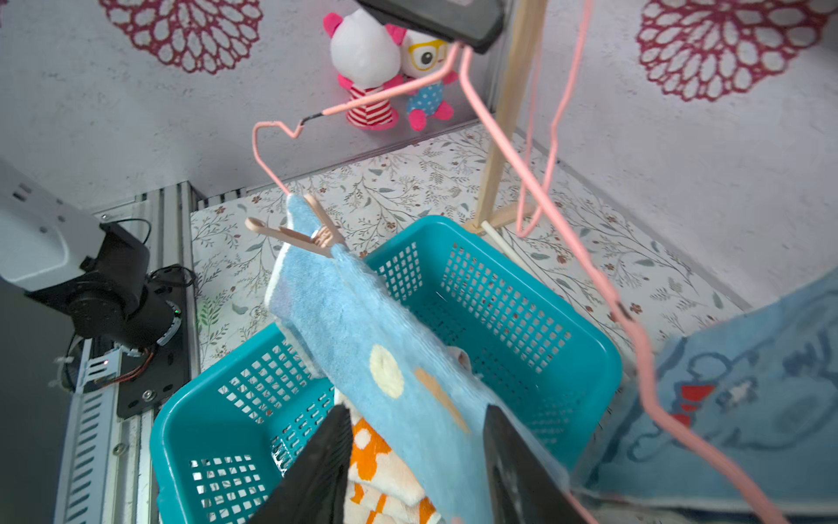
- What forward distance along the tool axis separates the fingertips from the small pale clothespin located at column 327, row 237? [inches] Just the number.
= 5.0
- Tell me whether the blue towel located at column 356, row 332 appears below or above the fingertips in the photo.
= above
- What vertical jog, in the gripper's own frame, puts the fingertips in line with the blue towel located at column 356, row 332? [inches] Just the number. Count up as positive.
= -2.6
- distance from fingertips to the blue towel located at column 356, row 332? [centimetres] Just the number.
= 14.5
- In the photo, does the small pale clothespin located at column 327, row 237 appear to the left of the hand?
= yes
